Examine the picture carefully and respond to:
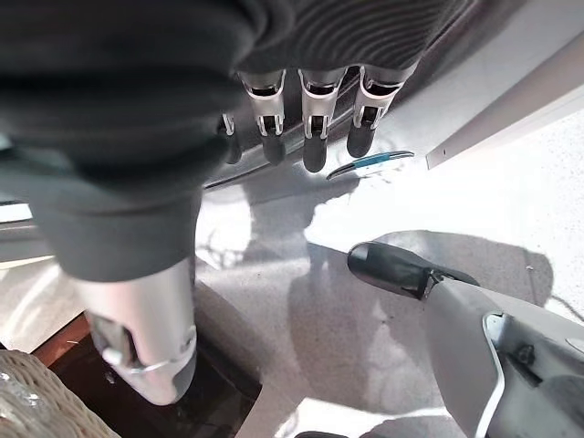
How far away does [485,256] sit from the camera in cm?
48.9

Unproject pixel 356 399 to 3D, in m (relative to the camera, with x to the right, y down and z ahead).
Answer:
(0.150, 0.319, 0.554)

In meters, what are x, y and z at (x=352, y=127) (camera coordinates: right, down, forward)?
(0.041, -0.058, 0.157)

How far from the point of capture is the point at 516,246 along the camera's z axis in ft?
1.569

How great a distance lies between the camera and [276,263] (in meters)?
0.576

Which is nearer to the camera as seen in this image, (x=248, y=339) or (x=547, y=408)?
(x=547, y=408)

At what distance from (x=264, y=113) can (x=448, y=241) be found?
1.555ft

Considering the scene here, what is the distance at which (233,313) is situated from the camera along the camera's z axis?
597 millimetres

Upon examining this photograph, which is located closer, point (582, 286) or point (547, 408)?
point (547, 408)

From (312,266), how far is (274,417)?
319mm

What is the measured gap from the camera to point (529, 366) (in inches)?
6.86

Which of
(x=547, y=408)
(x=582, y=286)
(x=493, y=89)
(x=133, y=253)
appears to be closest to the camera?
(x=133, y=253)

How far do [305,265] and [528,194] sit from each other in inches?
15.34

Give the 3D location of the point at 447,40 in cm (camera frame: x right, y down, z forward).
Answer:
(8.4, -9.5, 14.2)

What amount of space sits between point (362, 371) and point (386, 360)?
4.9 cm

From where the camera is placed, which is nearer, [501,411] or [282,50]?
[282,50]

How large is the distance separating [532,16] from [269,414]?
671 millimetres

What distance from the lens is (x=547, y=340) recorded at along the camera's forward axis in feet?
0.577

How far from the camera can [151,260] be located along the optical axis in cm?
6.4

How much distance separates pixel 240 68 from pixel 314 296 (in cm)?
52.0

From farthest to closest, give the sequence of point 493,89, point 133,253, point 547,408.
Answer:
1. point 493,89
2. point 547,408
3. point 133,253

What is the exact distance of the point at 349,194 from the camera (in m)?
0.539

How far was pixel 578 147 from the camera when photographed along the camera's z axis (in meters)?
0.453
